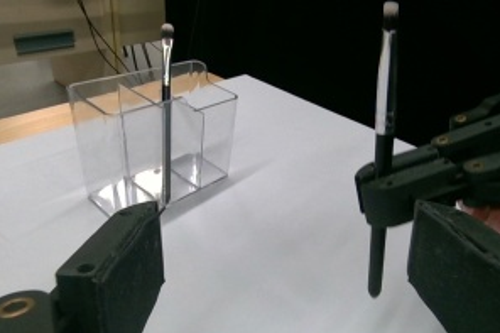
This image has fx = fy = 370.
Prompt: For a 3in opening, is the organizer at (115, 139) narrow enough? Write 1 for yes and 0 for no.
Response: 0

